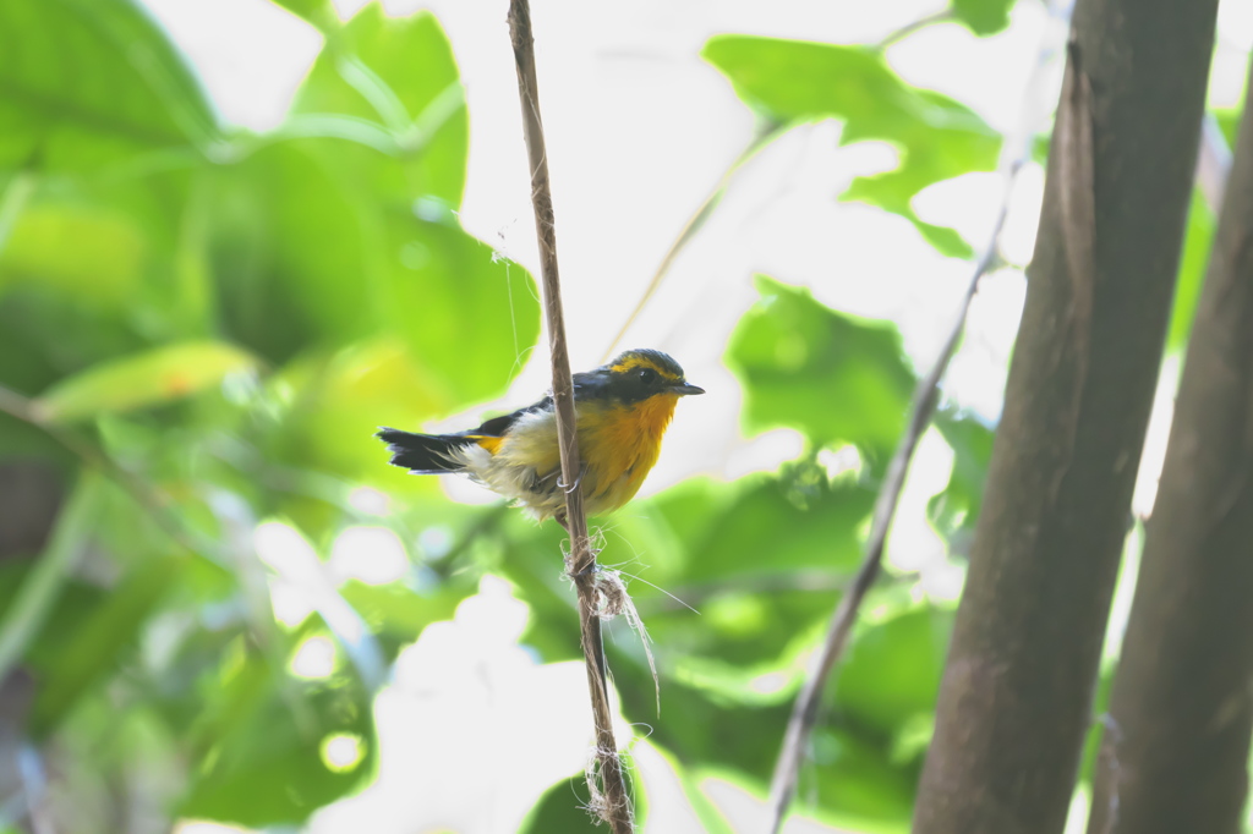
In reality, the small perched bird at (532, 444) is 45 mm wide.
